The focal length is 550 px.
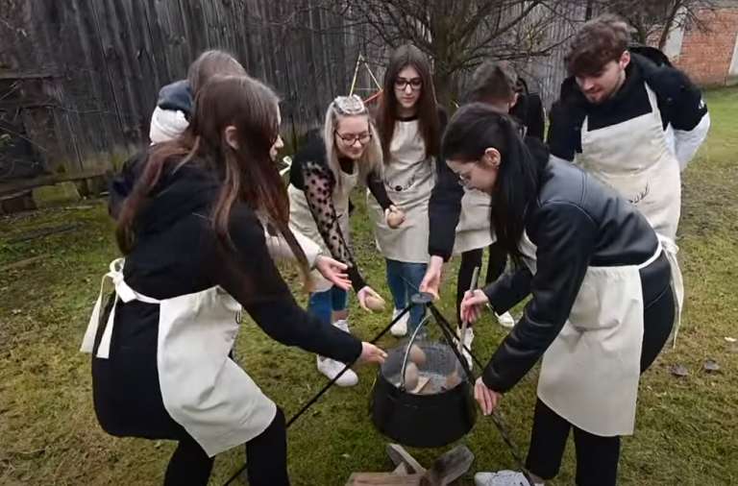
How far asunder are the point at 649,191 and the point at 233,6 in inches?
171

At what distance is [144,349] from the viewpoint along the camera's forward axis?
1.42 meters

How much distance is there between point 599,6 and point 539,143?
150 inches

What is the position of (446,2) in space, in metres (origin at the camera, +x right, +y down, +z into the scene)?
(0.52, -1.61, 3.67)

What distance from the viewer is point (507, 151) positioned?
1.38 meters

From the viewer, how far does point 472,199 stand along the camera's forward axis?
2652 millimetres

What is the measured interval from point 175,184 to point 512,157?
828 millimetres

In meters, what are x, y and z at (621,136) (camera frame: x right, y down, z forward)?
(1.04, -0.44, 2.26)

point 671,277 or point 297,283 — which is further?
point 297,283

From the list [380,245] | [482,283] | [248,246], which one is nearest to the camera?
[248,246]

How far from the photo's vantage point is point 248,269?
134 cm

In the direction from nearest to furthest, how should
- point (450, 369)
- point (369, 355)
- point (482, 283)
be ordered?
point (369, 355), point (450, 369), point (482, 283)

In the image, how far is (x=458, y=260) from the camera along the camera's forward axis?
162 inches

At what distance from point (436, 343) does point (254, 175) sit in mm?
1023

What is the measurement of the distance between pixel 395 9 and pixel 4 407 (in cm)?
337

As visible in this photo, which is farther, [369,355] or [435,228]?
[435,228]

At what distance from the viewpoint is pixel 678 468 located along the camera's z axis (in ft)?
7.13

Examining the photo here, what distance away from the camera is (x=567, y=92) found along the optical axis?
2.33m

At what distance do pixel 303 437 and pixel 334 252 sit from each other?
33.1 inches

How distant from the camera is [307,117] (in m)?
6.03

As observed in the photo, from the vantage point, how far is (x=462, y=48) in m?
3.91

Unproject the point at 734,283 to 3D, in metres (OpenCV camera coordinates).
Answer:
(2.35, 0.26, 3.53)

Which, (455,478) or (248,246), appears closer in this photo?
(248,246)
